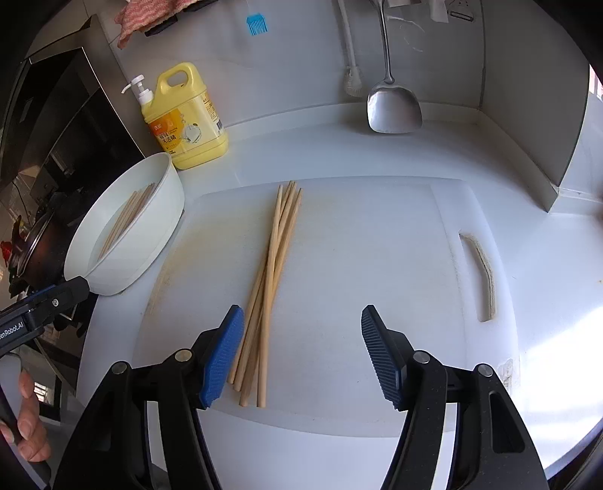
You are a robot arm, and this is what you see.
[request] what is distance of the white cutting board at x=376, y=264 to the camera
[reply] About 20.1 centimeters
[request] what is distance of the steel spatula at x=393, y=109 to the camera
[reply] About 29.9 centimeters
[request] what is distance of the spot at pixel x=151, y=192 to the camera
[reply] About 37.3 centimeters
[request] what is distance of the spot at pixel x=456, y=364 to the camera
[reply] About 13.6 centimeters
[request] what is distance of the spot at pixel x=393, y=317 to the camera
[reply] About 17.1 centimeters
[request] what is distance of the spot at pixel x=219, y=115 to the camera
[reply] About 40.6 centimeters
